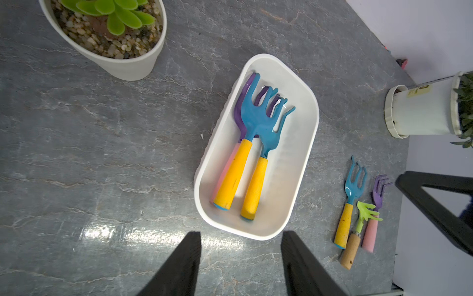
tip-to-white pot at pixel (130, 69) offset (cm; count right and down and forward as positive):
[-11, -8, 13]
